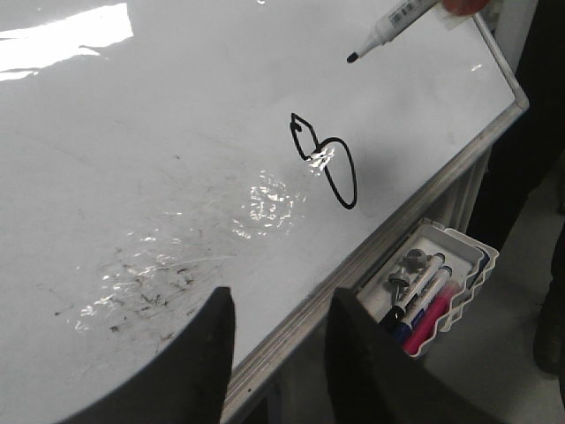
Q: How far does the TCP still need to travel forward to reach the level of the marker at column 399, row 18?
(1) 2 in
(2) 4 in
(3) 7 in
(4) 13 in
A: (3) 7 in
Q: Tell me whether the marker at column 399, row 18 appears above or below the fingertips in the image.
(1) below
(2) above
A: (2) above
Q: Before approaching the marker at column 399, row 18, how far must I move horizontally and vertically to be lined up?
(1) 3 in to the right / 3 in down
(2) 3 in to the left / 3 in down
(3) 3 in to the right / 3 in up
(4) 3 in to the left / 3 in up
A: (3) 3 in to the right / 3 in up
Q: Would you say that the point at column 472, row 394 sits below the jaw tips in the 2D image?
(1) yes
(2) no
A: (1) yes
